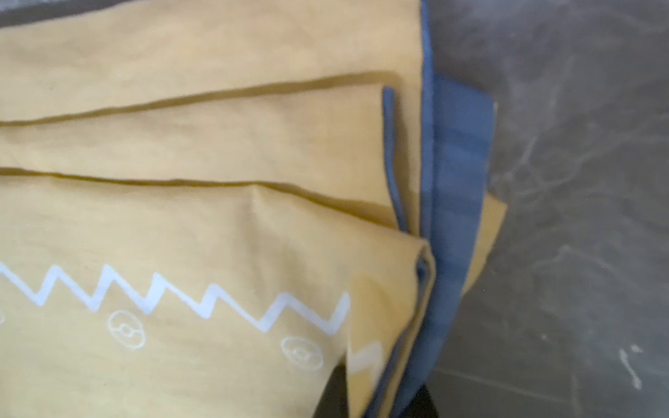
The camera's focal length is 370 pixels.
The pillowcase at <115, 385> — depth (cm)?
12.2
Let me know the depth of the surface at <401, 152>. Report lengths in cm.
7.6
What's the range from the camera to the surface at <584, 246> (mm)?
79
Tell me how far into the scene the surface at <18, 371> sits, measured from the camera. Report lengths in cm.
13.6
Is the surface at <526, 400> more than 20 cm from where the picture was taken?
No
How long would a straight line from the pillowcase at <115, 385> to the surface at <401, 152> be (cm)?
11.0
